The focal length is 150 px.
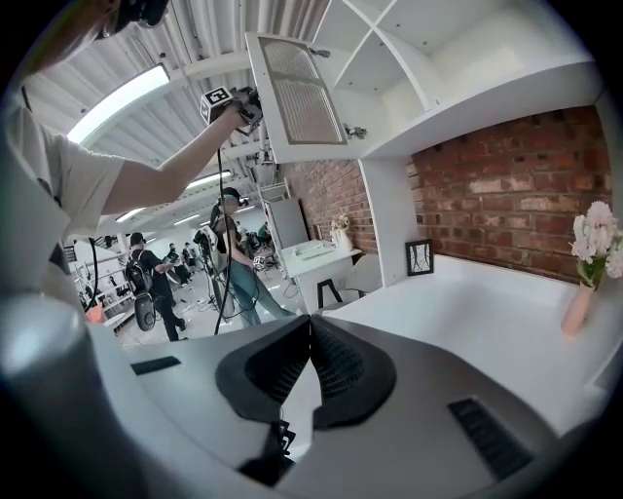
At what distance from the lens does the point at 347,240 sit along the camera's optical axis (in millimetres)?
1212

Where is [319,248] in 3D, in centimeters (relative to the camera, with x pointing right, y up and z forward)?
(7.4, -2.5, 158.2)

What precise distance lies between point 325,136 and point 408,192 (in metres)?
0.401

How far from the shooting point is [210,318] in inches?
85.39

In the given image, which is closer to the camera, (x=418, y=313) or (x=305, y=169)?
(x=418, y=313)

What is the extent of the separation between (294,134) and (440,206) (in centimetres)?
62.7

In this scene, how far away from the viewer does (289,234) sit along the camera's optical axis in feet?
8.540

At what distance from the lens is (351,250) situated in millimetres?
1225

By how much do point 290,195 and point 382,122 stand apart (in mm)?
2827

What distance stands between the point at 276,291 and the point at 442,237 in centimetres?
257.1

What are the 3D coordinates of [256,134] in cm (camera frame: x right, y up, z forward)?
(-107.5, 213.0, 231.5)

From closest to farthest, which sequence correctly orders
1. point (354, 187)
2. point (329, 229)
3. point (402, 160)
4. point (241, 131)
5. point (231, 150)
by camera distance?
point (241, 131)
point (402, 160)
point (354, 187)
point (329, 229)
point (231, 150)

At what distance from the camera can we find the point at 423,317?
1.152 feet

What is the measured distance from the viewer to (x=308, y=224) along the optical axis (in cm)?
261.8

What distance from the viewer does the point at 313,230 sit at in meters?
2.395

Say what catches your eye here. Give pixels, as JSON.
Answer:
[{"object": "door", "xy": [297, 92]}]

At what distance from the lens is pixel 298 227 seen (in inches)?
104.05

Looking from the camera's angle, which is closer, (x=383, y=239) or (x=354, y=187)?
(x=383, y=239)
